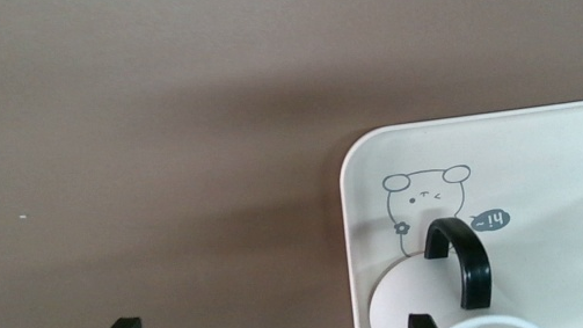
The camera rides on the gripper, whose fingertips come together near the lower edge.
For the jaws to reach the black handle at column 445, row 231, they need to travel 91 mm right, 10 mm up and 97 mm forward.
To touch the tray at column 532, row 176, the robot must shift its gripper 164 mm right, 35 mm up and 144 mm forward.
